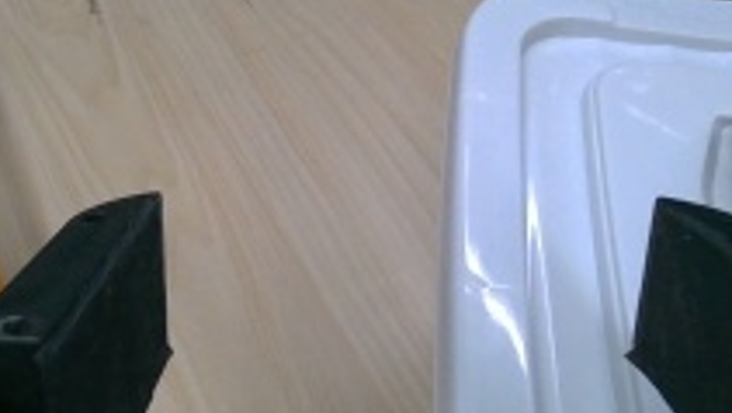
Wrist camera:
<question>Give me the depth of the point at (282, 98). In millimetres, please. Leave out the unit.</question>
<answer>384</answer>
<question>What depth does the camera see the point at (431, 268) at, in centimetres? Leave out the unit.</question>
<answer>32.6</answer>
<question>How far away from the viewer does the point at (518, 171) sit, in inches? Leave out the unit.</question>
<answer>7.4</answer>
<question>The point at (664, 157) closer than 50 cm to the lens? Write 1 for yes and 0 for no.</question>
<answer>1</answer>
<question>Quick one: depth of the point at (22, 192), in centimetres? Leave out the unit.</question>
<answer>33.4</answer>
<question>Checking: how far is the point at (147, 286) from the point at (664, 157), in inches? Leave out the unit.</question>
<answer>6.0</answer>
